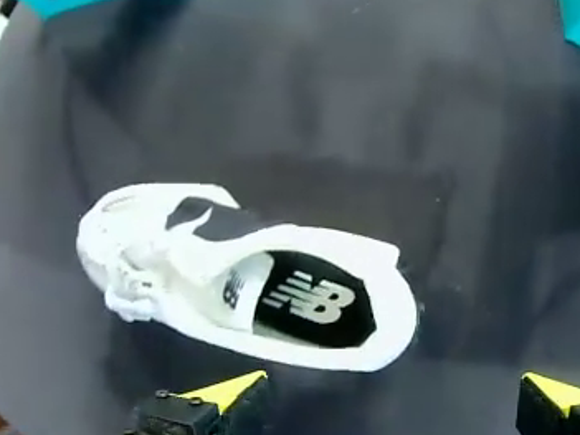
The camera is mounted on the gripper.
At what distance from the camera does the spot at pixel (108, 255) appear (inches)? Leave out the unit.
8.7
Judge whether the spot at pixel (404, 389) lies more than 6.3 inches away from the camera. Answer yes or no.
yes
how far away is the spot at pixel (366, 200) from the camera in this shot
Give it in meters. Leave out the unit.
0.276
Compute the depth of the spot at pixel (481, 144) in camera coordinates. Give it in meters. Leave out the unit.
0.261
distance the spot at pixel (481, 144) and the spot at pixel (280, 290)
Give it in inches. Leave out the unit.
8.1
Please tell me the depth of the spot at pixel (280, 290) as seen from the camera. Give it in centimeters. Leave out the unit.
23.2
